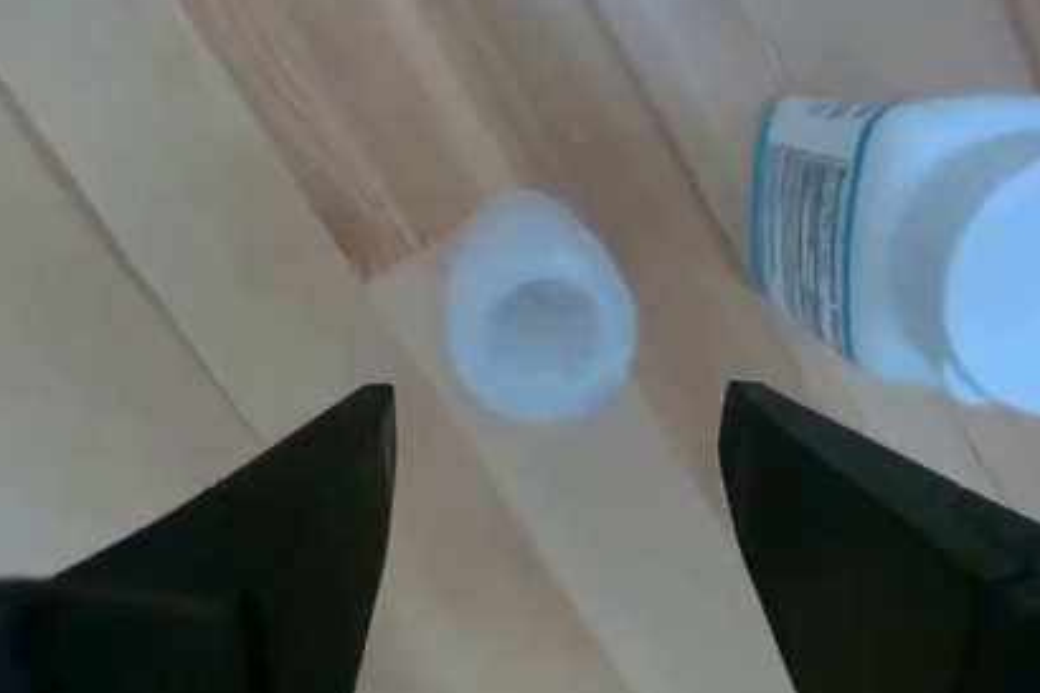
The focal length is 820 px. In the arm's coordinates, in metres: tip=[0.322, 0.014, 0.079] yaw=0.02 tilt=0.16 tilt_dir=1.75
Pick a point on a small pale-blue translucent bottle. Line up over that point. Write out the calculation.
Small pale-blue translucent bottle: at (536, 313)
Spot straight below the gripper: (557, 360)
Gap right in the picture ≈ -0.004 m
Gap up in the picture ≈ 0.007 m
Picture right, in the arm's axes = (cos(yaw), sin(yaw)) = (cos(0.02), sin(0.02)) = (1.000, 0.020)
Picture up, in the arm's axes = (-sin(yaw), cos(yaw)) = (-0.020, 1.000)
Move = gap right × picture right + gap up × picture up = -0.004 × (1.000, 0.020) + 0.007 × (-0.020, 1.000) = (-0.004, 0.007) m
Goal = tip + move = (0.322, 0.014) + (-0.004, 0.007) = (0.318, 0.021) m
Distance to move = √((-0.004)² + 0.007²) = 0.008 m
Lined up already (within 0.02 m)? 0.008 < 0.02, so yes
